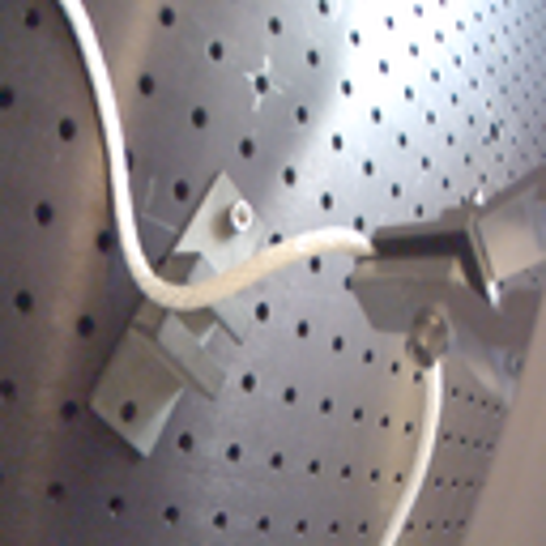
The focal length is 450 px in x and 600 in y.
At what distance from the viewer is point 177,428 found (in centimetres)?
17.8

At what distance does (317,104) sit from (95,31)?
111 millimetres

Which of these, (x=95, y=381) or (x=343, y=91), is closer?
(x=95, y=381)

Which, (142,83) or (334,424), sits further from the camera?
(334,424)

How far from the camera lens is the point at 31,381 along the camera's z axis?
143mm

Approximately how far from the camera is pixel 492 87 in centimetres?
33.1

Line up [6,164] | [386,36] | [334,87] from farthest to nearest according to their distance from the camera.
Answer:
[386,36]
[334,87]
[6,164]

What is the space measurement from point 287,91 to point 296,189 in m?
0.036

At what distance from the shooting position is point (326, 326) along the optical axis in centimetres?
22.5

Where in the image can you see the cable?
(130, 236)

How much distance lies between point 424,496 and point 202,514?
17.1 cm

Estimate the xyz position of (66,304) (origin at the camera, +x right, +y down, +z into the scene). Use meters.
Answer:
(-0.076, 0.008, 0.150)

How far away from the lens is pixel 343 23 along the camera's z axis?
22.8 centimetres

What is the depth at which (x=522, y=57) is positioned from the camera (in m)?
0.372

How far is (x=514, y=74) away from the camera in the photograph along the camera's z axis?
359 millimetres

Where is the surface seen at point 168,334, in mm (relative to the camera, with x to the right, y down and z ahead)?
(-36, 14, 145)

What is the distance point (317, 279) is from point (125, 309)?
96mm

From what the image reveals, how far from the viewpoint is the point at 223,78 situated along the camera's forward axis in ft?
0.611
